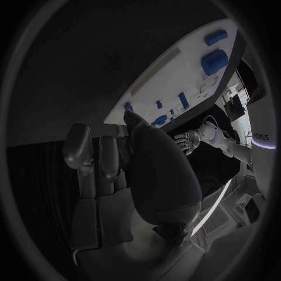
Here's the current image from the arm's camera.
**The spot at pixel 92,87 — depth, in centimeters?**
10.9 centimetres

**Work out which of the spot at pixel 162,99 and the white panel at 175,79 is closer to the camera.**
The white panel at 175,79

**Give an estimate of the distance between the white panel at 175,79 and the spot at pixel 92,82. Give it in centimeters.**
15.3 centimetres

**How far are the spot at pixel 162,99 and the spot at pixel 72,116 from each other, in centimeters?**
21.8 centimetres

**So how far away from us is the spot at pixel 92,82 in this picture, in centimeters?**
10.2 centimetres

**From this vantage point, how far off is the spot at pixel 93,83, in centimeters?**
10.5 centimetres

**How far does the camera sit from the spot at pixel 72,116, in centimeters?**
13.9 centimetres

